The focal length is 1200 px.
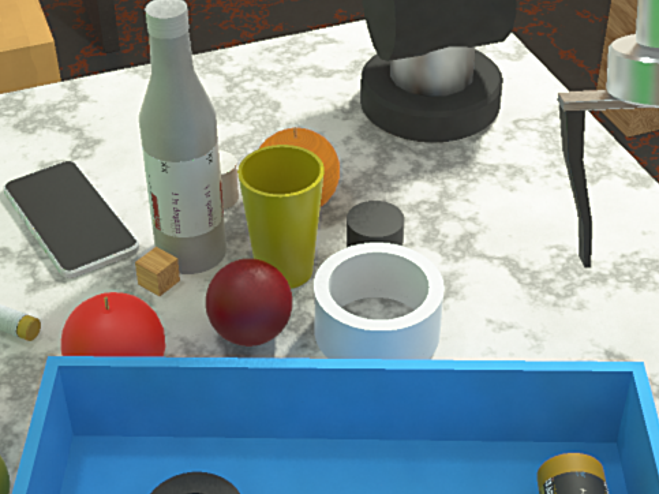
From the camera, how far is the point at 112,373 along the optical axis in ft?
2.653

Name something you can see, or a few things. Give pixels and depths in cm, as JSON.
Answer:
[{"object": "phone", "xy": [70, 219], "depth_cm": 102.9}]

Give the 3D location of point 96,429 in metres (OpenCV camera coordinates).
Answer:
(-0.166, 0.129, 0.846)

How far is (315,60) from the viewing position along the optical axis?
1237mm

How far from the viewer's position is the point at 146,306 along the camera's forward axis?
2.859ft

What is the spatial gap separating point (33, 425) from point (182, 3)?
0.318m

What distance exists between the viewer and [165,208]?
944 millimetres

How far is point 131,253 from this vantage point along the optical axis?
1.002 meters

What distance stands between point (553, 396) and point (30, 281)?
435 millimetres

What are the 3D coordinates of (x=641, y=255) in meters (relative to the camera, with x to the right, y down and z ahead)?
(0.257, 0.007, 1.003)

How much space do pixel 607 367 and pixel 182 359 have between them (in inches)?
11.15

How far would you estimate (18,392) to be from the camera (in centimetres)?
88.7

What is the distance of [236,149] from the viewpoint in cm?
112.0

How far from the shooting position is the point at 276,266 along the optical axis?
954 millimetres
